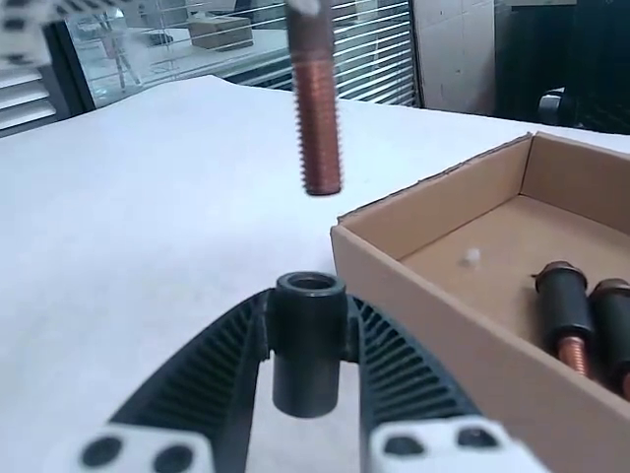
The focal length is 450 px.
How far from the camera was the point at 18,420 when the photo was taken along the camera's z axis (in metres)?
0.204

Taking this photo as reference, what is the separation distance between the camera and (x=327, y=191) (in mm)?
100

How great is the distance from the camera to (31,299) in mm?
282

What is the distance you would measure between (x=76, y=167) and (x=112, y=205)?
0.134 metres

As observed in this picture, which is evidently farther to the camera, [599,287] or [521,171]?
[521,171]

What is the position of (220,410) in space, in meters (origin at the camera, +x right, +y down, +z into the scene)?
(-0.016, 0.033, 0.083)

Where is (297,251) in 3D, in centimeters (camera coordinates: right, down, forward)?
(-0.7, 1.4, 28.1)

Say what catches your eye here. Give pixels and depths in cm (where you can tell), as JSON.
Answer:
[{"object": "black sleeve", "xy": [308, 341], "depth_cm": 11.6}, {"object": "box wall", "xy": [423, 286]}]

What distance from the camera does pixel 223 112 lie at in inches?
21.93

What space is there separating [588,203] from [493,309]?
0.103 m

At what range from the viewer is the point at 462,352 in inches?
6.20

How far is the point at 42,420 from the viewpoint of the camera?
203mm

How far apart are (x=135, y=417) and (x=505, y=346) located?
11.0 centimetres

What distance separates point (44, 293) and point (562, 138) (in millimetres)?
329

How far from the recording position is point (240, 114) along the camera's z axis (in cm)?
53.8

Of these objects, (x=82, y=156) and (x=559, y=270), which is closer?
(x=559, y=270)

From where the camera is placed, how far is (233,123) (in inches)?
20.16

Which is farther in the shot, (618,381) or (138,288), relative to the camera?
(138,288)
